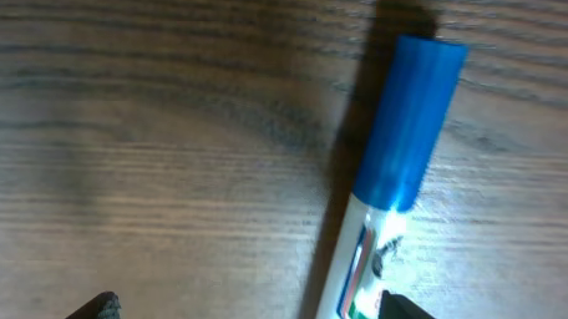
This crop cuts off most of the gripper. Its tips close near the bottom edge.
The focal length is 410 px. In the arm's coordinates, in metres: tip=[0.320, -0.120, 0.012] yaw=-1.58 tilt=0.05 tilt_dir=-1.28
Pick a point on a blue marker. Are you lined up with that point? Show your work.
Blue marker: pixel (429, 60)
Where the gripper would land: (249, 252)
Gap right in the picture ≈ 0.036 m
Gap up in the picture ≈ 0.056 m
Picture right, in the arm's axes = (cos(yaw), sin(yaw)) = (cos(-1.58), sin(-1.58)) = (-0.009, -1.000)
Picture up, in the arm's axes = (-sin(yaw), cos(yaw)) = (1.000, -0.009)
Move = gap right × picture right + gap up × picture up = 0.036 × (-0.009, -1.000) + 0.056 × (1.000, -0.009) = (0.056, -0.037) m
Target = tip + move = (0.320, -0.120) + (0.056, -0.037) = (0.376, -0.157) m
Distance to move = √(0.056² + (-0.037)²) = 0.067 m
Lined up (within 0.02 m)? 0.067 ≥ 0.02, so no
